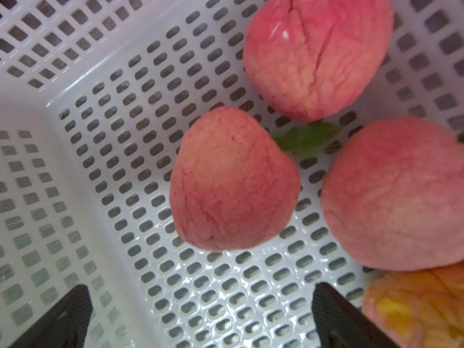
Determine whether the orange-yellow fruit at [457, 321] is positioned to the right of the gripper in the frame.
yes
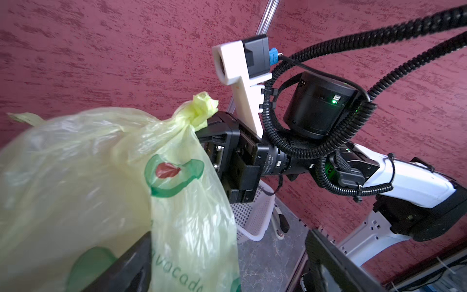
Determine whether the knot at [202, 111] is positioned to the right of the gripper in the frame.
no
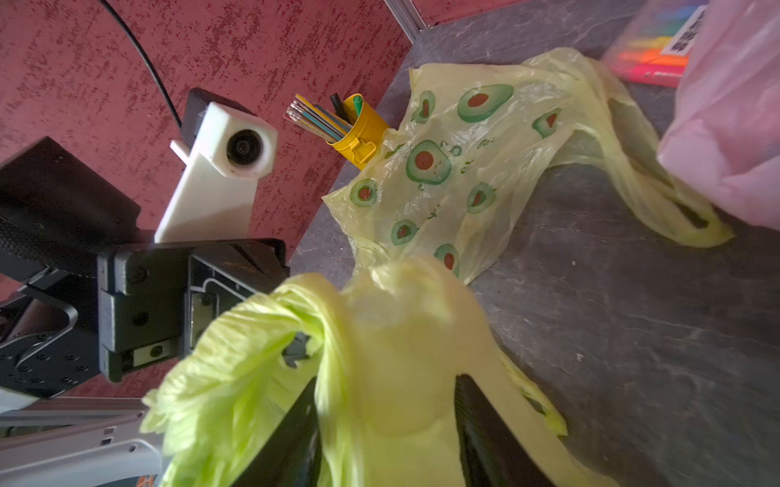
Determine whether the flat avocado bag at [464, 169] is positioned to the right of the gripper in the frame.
yes
